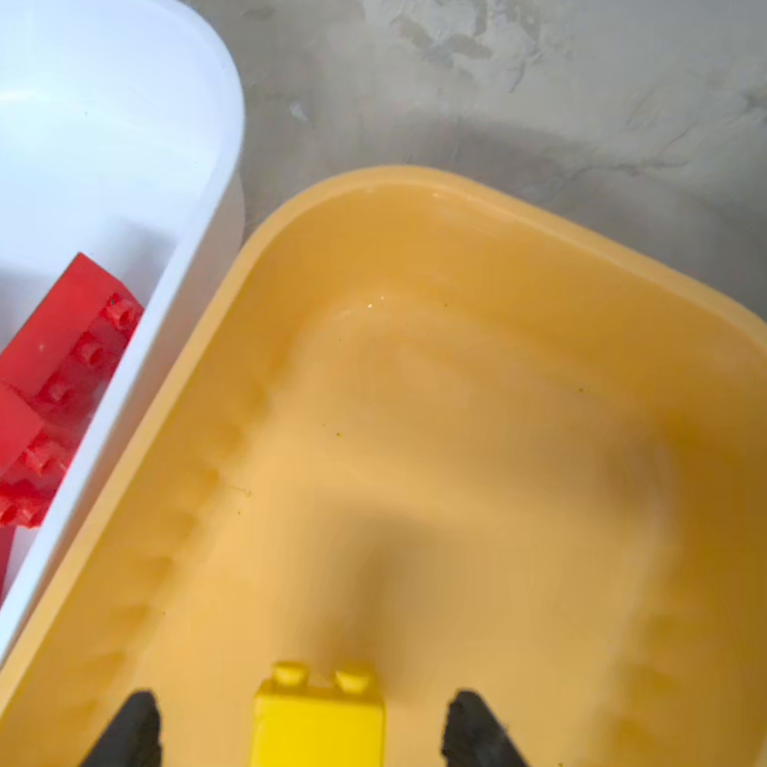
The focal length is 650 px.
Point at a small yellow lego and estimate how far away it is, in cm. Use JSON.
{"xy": [317, 744], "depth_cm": 17.5}
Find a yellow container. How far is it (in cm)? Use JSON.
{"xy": [484, 463], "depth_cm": 22.1}
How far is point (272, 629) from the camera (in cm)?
21.5
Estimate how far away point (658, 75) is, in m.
0.26
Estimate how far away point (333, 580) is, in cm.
21.7
